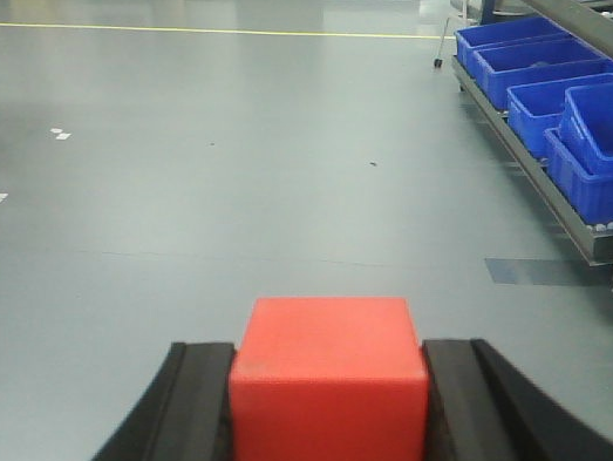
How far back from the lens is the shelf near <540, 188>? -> Around 6.2 feet
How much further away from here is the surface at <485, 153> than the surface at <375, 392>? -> Around 7.8 feet
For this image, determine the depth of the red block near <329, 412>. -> Around 0.3 feet
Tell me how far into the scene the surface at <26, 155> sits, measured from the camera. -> Around 8.1 feet
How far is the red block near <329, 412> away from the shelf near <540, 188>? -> Around 6.4 feet
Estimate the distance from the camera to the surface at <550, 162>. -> Around 5.9 feet
